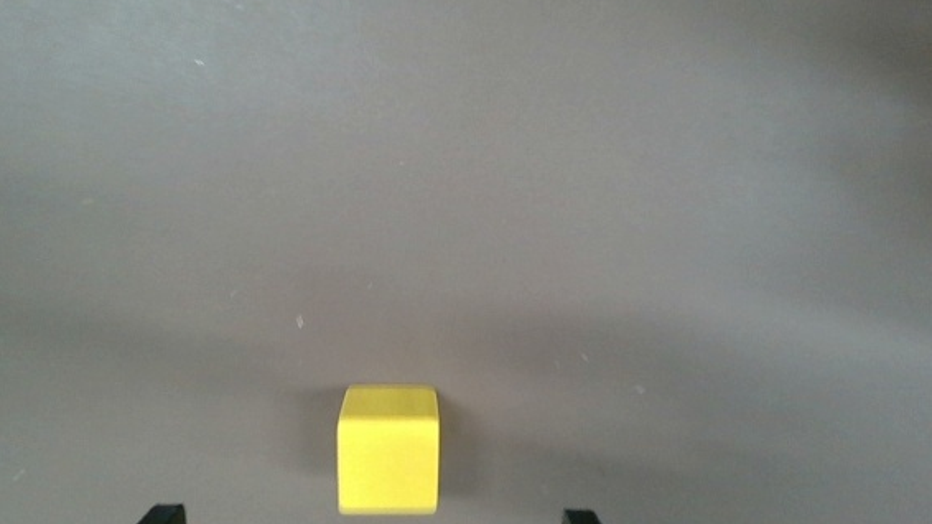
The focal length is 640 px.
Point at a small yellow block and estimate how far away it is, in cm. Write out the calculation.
Pixel: (387, 422)
Edges: (388, 386), (388, 513)
Size in the image = 513 - 386 = 127 px
Real size ≈ 6.6 cm
Depth = focal length × real size / size in the image = 640 × 6.6 / 127 = 33.3 cm
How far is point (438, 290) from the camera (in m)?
0.344
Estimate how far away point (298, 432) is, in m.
0.361
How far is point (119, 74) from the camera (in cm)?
32.4
